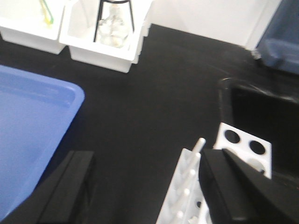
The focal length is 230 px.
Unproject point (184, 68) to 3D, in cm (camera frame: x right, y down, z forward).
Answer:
(8.6, -8.8, 55.7)

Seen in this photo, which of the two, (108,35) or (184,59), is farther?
(184,59)

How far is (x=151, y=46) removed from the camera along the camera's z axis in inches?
23.68

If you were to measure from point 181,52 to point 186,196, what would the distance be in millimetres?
416

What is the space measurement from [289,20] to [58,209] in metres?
0.69

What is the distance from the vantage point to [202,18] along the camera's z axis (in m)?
0.66

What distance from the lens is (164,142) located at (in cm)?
39.6

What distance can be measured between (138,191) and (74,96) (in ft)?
0.63

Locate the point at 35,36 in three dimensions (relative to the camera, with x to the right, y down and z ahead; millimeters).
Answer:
(-233, -143, 480)

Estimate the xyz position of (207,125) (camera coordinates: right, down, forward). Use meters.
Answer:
(0.112, 0.038, 0.440)

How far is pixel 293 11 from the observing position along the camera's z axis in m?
0.57

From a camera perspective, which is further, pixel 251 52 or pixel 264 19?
pixel 251 52

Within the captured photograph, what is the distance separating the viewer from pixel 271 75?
0.59 meters

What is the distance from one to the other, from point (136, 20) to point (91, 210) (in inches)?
16.07

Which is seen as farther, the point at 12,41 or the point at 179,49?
the point at 179,49

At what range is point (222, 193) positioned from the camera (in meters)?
0.09

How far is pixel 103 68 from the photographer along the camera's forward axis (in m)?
0.51

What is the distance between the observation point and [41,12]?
22.28 inches

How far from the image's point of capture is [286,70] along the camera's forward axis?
0.59m

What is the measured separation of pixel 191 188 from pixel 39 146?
23.0 centimetres

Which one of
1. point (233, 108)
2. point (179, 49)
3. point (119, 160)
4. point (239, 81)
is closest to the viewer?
point (119, 160)

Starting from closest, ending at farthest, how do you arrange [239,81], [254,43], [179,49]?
1. [239,81]
2. [179,49]
3. [254,43]

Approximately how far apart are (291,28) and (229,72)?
20.6 centimetres
